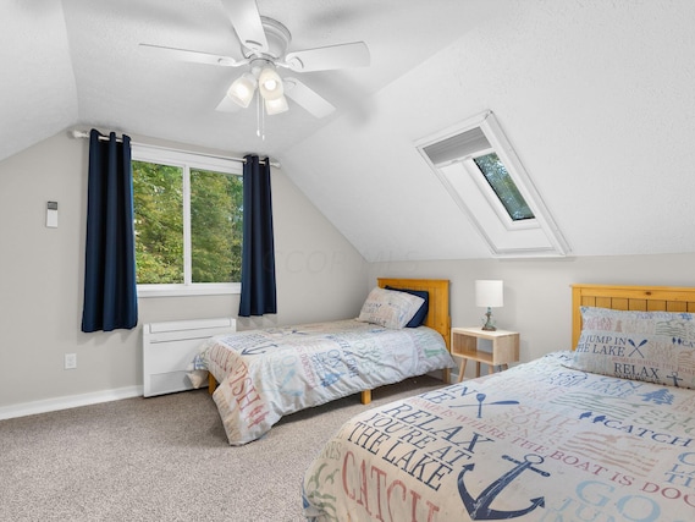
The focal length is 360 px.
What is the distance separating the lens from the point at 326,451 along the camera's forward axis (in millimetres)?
1449

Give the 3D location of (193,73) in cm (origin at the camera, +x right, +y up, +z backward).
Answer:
(-97, 118, -228)

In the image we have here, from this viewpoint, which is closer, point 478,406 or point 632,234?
point 478,406

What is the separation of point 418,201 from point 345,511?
2.50m

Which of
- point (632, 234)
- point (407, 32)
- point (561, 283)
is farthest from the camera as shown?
point (561, 283)

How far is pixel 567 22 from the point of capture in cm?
165

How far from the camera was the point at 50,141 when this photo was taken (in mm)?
2920

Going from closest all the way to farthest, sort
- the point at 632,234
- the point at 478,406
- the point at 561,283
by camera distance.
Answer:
the point at 478,406, the point at 632,234, the point at 561,283

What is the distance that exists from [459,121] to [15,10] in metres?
2.33

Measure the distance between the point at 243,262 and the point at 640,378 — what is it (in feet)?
10.4

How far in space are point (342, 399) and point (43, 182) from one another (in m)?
3.03

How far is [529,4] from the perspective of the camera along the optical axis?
1649 millimetres

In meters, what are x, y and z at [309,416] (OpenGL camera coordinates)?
(-0.29, -1.18, -2.78)

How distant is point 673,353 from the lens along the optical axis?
189 centimetres

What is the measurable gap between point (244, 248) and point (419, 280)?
185cm

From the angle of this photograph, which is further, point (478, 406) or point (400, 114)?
point (400, 114)

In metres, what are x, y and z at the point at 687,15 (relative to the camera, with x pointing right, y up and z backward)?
(1.32, 0.96, -1.45)

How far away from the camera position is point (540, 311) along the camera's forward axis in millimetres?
2891

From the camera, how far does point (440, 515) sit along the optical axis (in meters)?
1.02

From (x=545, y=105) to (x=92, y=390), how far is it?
393cm

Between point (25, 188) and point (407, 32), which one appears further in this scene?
point (25, 188)

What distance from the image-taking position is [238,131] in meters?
3.25

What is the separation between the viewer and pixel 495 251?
314 cm
